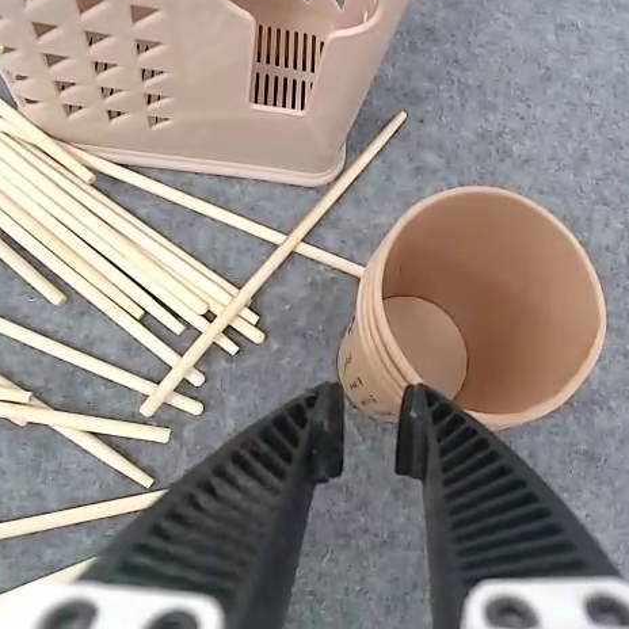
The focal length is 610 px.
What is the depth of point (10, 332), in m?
0.239
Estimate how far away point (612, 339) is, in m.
0.321
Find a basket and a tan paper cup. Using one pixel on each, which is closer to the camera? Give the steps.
Basket: pixel (224, 76), depth ≈ 22.2 cm
Tan paper cup: pixel (480, 304), depth ≈ 25.5 cm
Depths: 22.2 < 25.5
Answer: basket
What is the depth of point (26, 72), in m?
0.221
